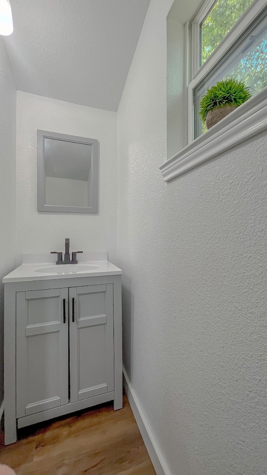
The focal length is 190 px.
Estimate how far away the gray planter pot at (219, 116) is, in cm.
56.9
